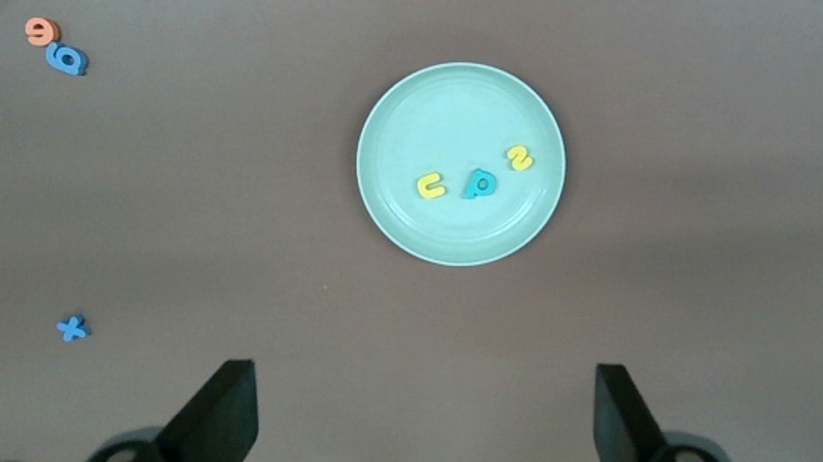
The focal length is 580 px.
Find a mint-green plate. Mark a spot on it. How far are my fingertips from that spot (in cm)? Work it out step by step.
Where the fingertips would meet: at (430, 376), depth ≈ 16.4 cm
Mint-green plate: at (450, 121), depth ≈ 55.8 cm
Ahead = object depth − fingertip depth = 55.8 − 16.4 = 39.4 cm
Right of the fingertips ≈ -0.6 cm
Down from the fingertips ≈ -10.4 cm
Straight-line distance = √(ahead² + right² + down²) = √(39.4² + (-0.6)² + (-10.4)²) = 40.8 cm
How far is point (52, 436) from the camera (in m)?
0.635
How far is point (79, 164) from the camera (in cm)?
57.0
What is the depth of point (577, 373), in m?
0.621
